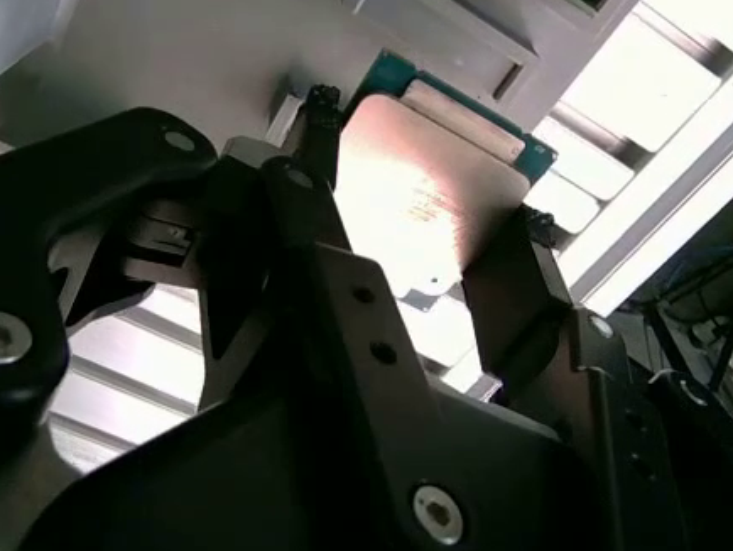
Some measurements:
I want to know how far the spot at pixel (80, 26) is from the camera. Roughly 197mm.
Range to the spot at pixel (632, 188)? Roughly 237mm.
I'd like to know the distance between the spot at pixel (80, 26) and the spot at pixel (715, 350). Roughly 1349mm.
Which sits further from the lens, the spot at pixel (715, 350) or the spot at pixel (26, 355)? The spot at pixel (715, 350).
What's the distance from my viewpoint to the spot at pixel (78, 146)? Roughly 92mm.
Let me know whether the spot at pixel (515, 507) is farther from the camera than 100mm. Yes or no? No.
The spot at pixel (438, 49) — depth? Roughly 188mm.
